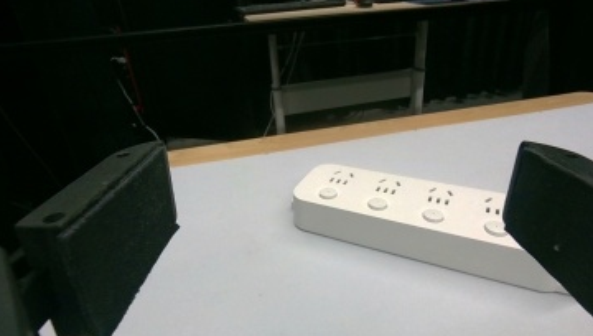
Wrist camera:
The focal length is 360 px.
distance from camera to pixel (452, 180) (meters) = 0.36
nearer item, pixel (96, 48) vs pixel (251, 0) = pixel (96, 48)
camera-to-pixel (165, 122) distance (meters) = 1.98
depth to pixel (493, 287) (meters) = 0.24
depth at pixel (175, 76) (meters) = 1.89
depth reading for pixel (317, 91) (meters) = 1.94
dist pixel (251, 0) to pixel (493, 287) (meters) = 1.81
distance from pixel (175, 76) to pixel (452, 180) (meters) = 1.79
